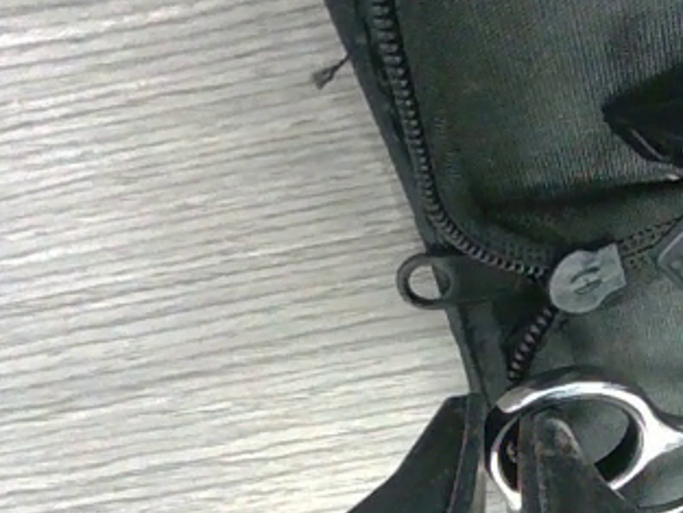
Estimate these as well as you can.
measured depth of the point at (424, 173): 13.3 centimetres
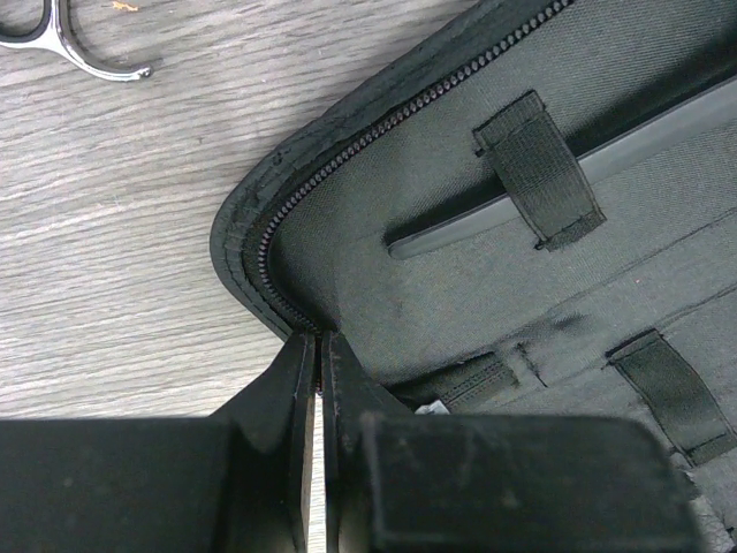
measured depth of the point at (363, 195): 12.8 centimetres
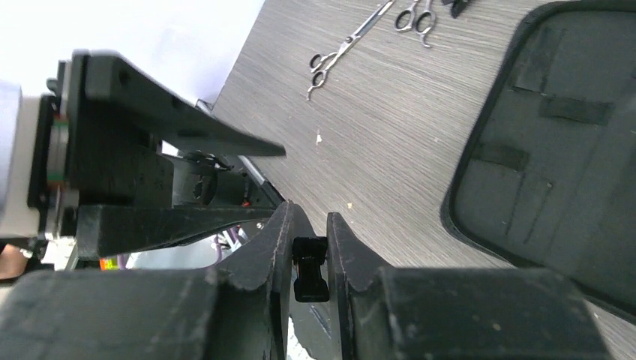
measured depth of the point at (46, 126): 13.3 centimetres
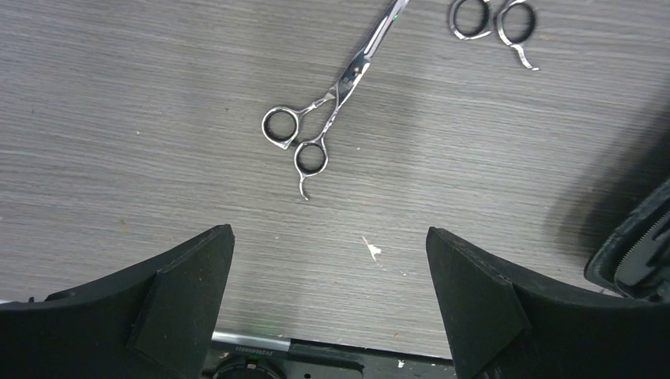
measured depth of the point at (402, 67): 22.5 centimetres
